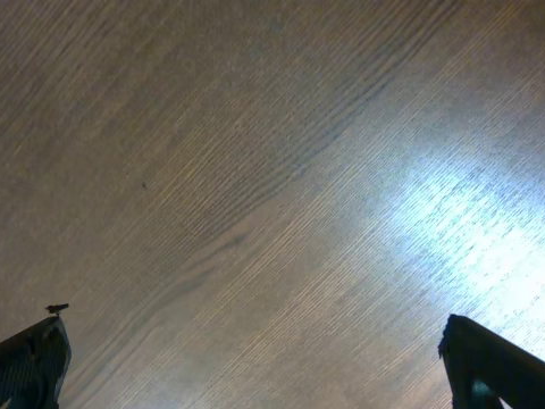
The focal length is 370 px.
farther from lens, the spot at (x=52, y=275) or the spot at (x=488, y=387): The spot at (x=52, y=275).
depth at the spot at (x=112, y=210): 0.272 m.
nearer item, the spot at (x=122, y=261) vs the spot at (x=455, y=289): The spot at (x=122, y=261).
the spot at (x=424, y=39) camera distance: 0.276 m.
